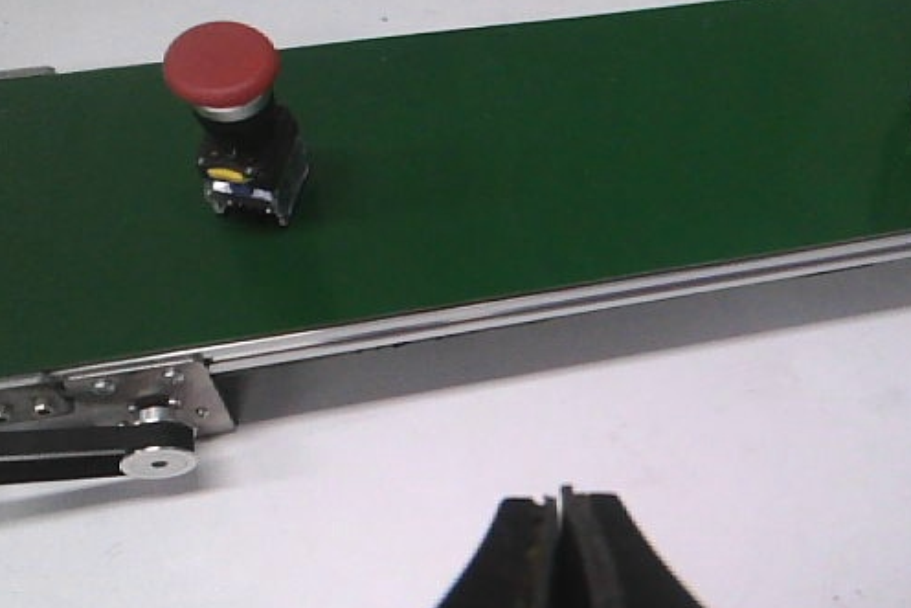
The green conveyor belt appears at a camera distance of 39.2 cm.
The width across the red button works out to 3.7 cm.
